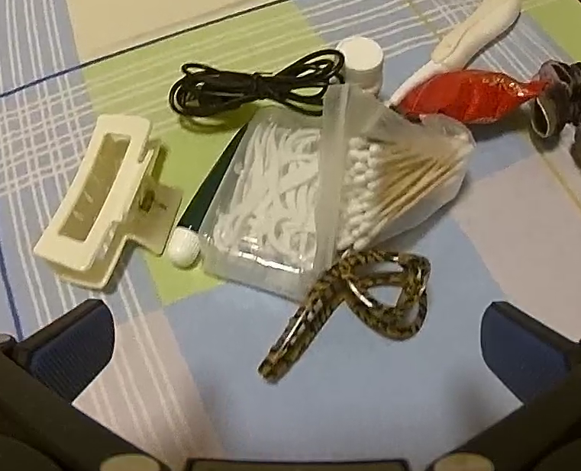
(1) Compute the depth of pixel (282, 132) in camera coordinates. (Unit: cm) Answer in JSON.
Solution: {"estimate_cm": 27.4}
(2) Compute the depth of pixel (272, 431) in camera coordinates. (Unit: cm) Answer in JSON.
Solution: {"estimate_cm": 23.6}
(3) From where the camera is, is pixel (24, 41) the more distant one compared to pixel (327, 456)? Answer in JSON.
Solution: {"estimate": true}
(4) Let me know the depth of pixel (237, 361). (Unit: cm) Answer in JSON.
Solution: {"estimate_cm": 25.0}
